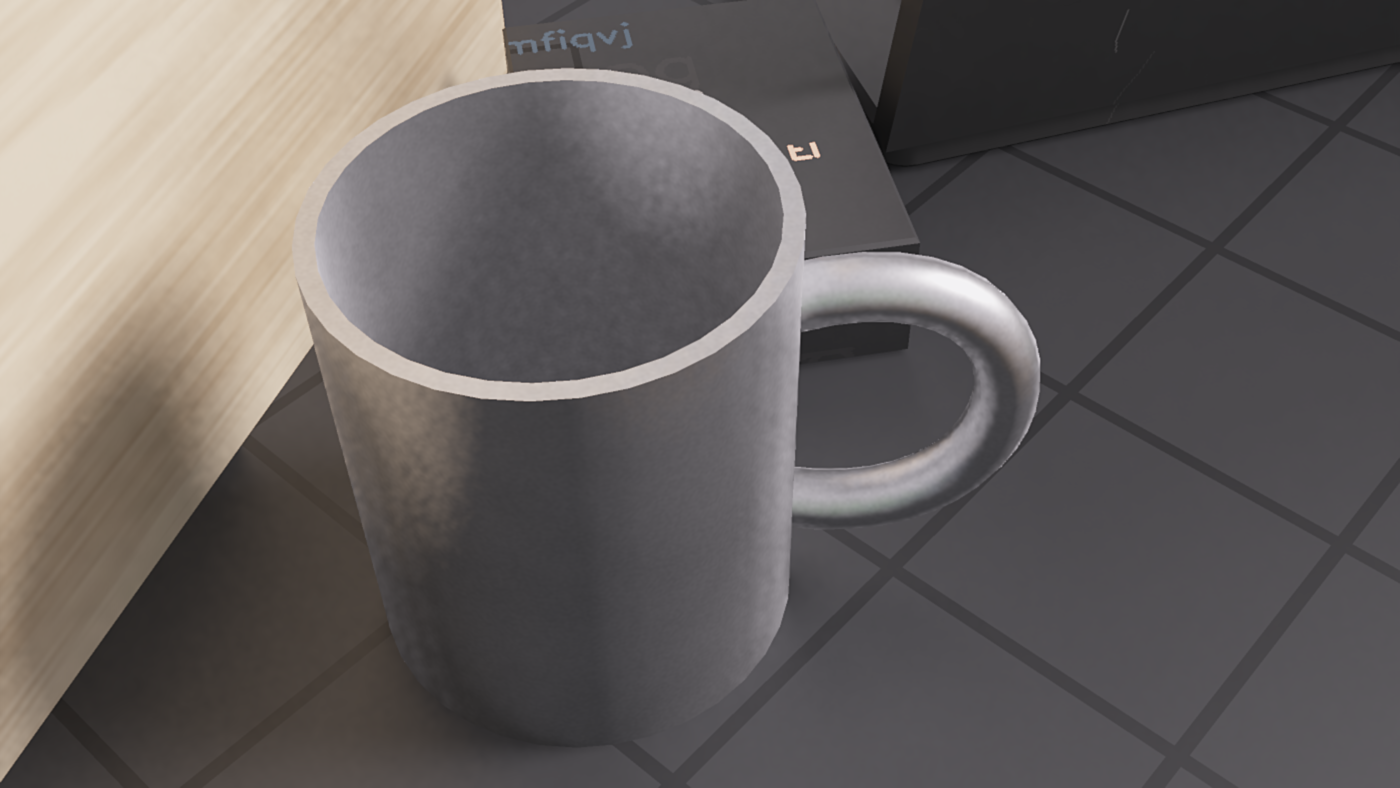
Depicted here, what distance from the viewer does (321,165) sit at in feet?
0.980

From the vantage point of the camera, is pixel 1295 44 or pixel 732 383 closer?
pixel 732 383

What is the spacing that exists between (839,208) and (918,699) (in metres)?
0.094

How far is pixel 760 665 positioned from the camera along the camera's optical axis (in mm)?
258

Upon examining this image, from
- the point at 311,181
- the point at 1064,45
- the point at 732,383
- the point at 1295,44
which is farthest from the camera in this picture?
the point at 1295,44

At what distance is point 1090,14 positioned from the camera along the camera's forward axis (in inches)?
12.58

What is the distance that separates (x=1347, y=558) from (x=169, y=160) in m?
0.209

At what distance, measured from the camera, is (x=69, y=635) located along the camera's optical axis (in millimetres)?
254

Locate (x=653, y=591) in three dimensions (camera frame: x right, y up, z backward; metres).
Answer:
(-0.007, -0.028, -0.222)

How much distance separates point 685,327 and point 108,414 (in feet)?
0.311

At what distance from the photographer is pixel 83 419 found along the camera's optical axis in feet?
0.802

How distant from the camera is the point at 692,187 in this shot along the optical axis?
24.3 centimetres

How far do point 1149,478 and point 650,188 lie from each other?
10.8cm

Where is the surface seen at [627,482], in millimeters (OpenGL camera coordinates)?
(-9, -12, -204)

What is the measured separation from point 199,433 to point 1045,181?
0.185 meters

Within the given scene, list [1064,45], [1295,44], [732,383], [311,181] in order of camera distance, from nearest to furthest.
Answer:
1. [732,383]
2. [311,181]
3. [1064,45]
4. [1295,44]

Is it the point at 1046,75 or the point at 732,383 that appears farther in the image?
the point at 1046,75

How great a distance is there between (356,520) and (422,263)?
56mm

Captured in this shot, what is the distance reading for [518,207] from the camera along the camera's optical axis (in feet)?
0.827

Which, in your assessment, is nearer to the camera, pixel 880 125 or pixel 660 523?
pixel 660 523

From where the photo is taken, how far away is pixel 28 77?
21.5cm

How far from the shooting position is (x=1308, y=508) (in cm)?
27.9

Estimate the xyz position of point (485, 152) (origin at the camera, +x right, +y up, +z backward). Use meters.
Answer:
(-0.033, 0.037, -0.242)
